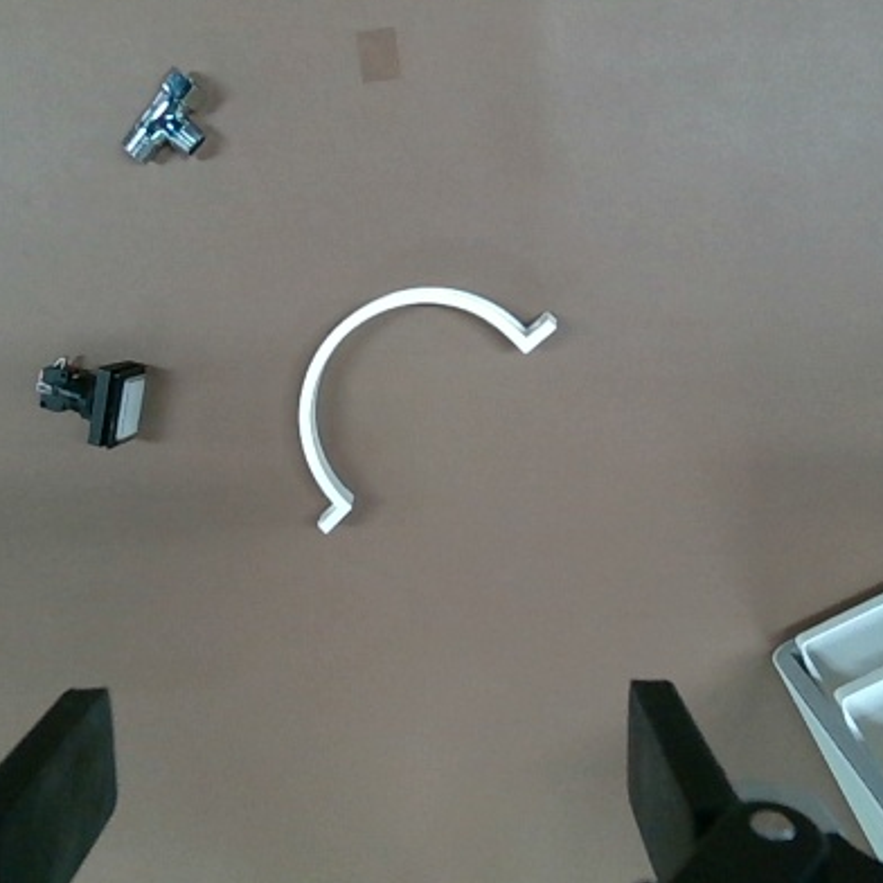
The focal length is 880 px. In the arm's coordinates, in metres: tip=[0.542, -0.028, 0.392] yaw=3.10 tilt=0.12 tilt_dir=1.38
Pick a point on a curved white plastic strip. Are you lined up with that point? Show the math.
Curved white plastic strip: pixel (525, 339)
Going straight down, the gripper lands at: (424, 343)
Gap right in the image ≈ 0.063 m
Gap up in the image ≈ 0.005 m
Image right, in the arm's axes = (cos(yaw), sin(yaw)) = (cos(3.10), sin(3.10)) = (-0.999, 0.042)
Image up, in the arm's axes = (-sin(yaw), cos(yaw)) = (-0.042, -0.999)
Move = gap right × image right + gap up × image up = 0.063 × (-0.999, 0.042) + 0.005 × (-0.042, -0.999) = (-0.063, -0.002) m
Goal = tip + move = (0.542, -0.028) + (-0.063, -0.002) = (0.479, -0.030) m
Distance to move = √((-0.063)² + (-0.002)²) = 0.063 m
Lined up (within 0.02 m)? 0.063 ≥ 0.02, so no
